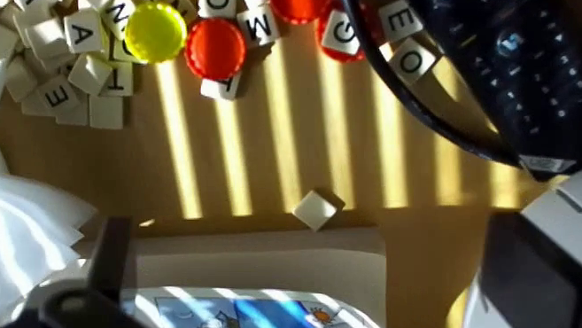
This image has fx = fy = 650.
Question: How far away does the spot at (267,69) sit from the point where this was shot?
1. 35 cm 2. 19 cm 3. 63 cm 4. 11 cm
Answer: 1

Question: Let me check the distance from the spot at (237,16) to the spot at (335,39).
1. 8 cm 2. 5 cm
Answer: 2

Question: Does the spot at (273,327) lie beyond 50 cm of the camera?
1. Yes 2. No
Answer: 2

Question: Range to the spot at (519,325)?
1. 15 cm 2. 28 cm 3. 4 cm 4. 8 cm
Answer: 1

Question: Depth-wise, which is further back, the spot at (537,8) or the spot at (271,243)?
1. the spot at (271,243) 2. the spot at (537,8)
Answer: 1

